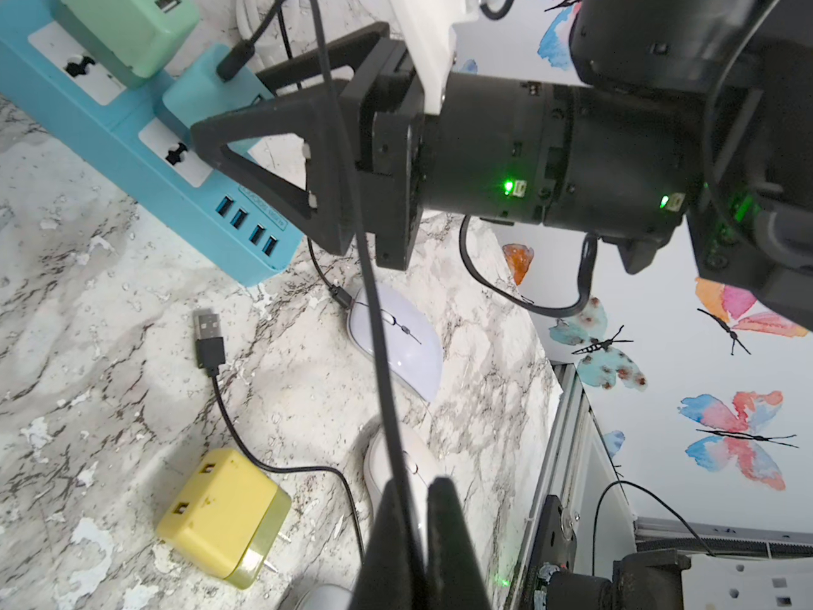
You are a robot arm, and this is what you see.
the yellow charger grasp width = 5cm
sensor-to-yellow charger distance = 19cm
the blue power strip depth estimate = 20cm
